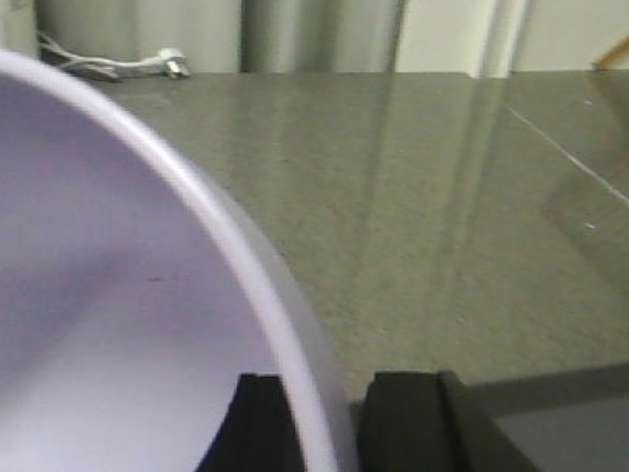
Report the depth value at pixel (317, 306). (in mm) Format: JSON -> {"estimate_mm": 581}
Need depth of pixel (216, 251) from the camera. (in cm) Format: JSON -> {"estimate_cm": 13.0}
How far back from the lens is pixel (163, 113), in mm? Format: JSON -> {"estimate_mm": 905}
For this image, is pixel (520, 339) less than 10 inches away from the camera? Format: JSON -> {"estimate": false}
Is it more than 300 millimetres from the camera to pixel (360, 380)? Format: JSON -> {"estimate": true}
